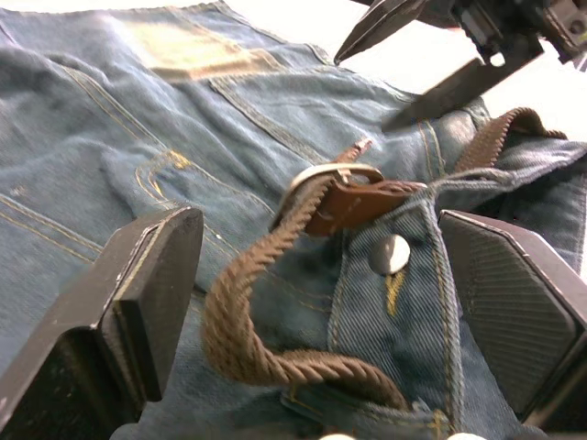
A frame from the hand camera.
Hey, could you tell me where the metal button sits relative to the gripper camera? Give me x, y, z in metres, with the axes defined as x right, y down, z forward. (0.040, 0.015, 0.144)
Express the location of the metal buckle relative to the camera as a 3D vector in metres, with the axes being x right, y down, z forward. (0.024, -0.020, 0.153)
